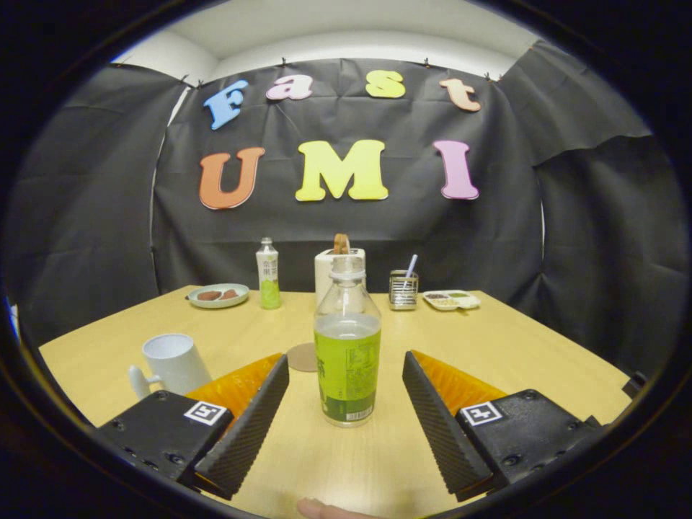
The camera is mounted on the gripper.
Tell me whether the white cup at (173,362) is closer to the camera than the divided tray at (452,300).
Yes.
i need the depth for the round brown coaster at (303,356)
Roughly 354 millimeters.
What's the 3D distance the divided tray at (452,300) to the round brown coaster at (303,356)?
Roughly 436 millimeters.
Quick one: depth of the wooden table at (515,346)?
Roughly 316 millimeters.
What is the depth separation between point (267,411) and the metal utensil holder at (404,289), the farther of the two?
Roughly 492 millimeters.
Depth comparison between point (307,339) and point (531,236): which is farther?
Point (531,236).
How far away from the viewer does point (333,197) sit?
Roughly 829 millimeters.
